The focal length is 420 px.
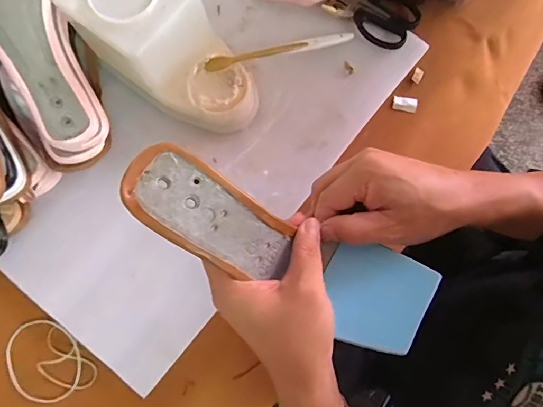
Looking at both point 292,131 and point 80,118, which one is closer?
point 80,118

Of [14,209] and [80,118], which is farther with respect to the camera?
[14,209]

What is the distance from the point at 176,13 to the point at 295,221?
244mm

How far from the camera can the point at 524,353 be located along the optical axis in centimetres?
33.3

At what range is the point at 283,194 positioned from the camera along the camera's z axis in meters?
0.469

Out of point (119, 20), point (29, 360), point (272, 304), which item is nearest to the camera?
point (272, 304)

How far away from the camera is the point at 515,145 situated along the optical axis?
118.7cm

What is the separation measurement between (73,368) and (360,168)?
37.7 cm

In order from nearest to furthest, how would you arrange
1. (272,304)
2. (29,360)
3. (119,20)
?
1. (272,304)
2. (119,20)
3. (29,360)

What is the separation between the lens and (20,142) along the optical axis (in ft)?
1.496

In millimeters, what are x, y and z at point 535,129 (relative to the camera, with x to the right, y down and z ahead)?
(785, -219, 1184)

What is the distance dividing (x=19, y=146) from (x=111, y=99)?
0.369 feet

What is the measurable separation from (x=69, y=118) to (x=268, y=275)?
26.6cm

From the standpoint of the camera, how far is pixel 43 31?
426 mm

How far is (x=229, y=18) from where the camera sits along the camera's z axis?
54.0 cm

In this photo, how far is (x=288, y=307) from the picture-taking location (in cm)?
28.9

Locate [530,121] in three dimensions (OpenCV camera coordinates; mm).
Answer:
(771, -245, 1189)

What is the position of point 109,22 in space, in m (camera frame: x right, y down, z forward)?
(-0.152, -0.170, 0.408)

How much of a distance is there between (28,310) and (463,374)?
18.23 inches

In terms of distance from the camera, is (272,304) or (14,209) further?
(14,209)

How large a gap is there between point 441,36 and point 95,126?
1.354ft

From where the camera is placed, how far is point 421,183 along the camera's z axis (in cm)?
31.1

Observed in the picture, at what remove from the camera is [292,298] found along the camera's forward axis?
0.289 m
